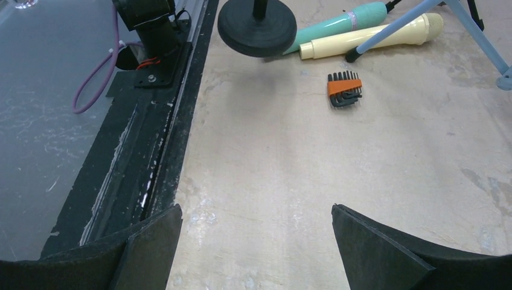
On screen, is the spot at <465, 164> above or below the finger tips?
In the image, the spot at <465, 164> is above the finger tips.

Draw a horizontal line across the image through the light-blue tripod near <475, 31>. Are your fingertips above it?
No.

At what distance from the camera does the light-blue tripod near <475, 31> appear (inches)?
I'd estimate 12.8 in.

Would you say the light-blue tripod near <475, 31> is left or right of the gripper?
Right, judging by the image.

